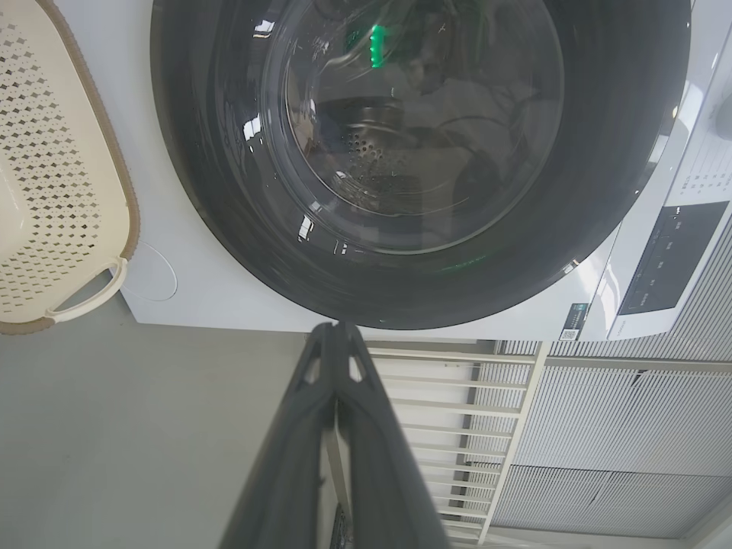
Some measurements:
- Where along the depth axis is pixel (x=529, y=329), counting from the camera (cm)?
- 49.8 cm
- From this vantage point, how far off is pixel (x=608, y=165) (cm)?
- 34.3 cm
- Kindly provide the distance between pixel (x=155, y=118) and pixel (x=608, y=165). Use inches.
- 17.9 in
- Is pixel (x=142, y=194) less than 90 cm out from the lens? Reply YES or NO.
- YES
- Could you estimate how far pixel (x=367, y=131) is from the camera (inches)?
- 15.9 in
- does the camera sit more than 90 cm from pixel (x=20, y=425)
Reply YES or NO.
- NO
